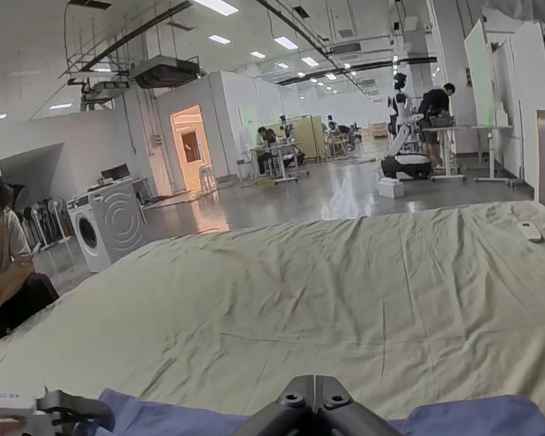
- Looking at this photo, what's the depth of the surface at <128, 199>, in centimetres?
= 294
- the surface at <106, 85> or the surface at <450, 158> nearer to camera
= surface at <450, 158>
- In this picture, how far from the camera is the surface at <209, 185>, in centimetres?
= 722
- Which would the camera see as farther away: the surface at <223, 168> or the surface at <544, 364>?
= surface at <223, 168>
- Using depth, how far is the surface at <450, 158> from the surface at <209, 185>, in centimetres?
= 534
- Please report the distance between the lens and the surface at <369, 55>. In centimetres, please.
= 685
